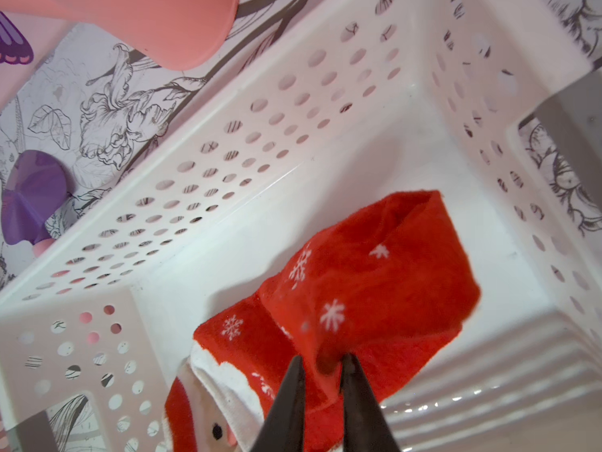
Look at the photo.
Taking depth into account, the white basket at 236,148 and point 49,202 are 8.8 inches apart.
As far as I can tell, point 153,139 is 9.3 inches from the camera.
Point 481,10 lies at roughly 3.0 inches from the camera.
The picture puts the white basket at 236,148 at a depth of 5.5 inches.
